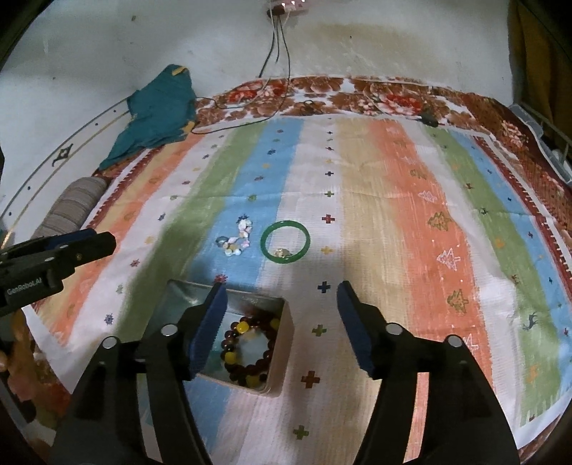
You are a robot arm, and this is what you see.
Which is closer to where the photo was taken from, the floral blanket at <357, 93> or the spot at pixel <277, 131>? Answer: The spot at pixel <277, 131>.
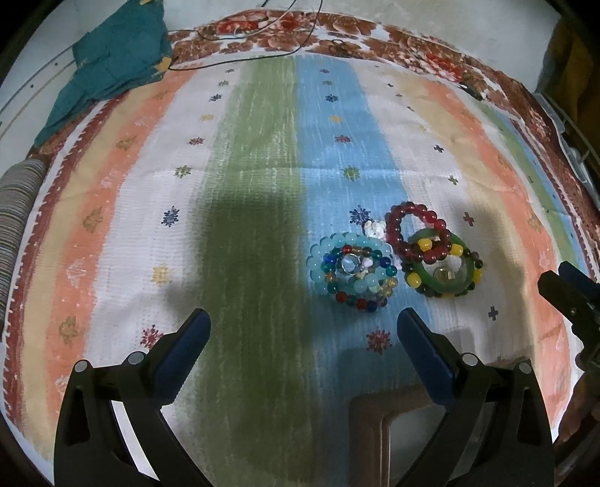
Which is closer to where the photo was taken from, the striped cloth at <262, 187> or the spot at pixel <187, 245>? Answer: The spot at pixel <187, 245>.
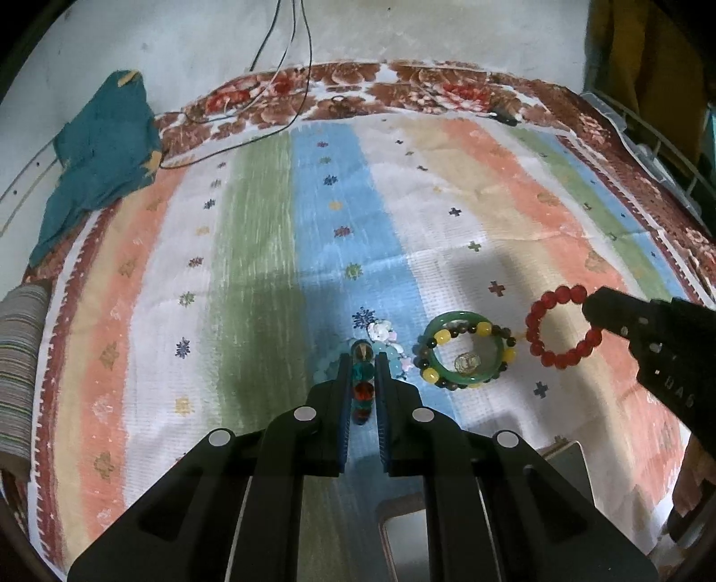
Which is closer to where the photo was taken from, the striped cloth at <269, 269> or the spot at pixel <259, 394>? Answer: The spot at pixel <259, 394>.
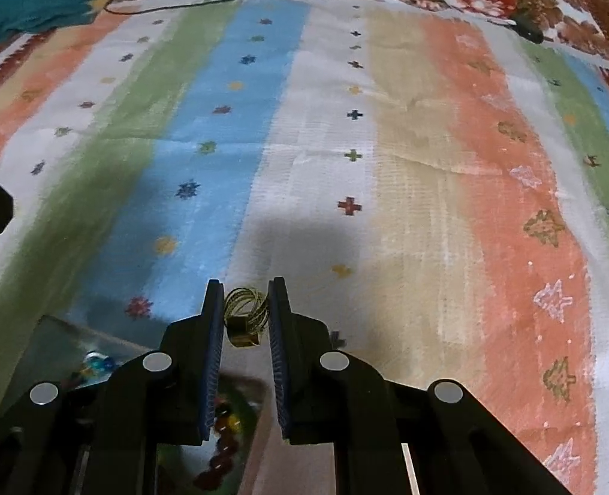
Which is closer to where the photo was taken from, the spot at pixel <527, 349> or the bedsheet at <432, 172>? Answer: The spot at pixel <527, 349>.
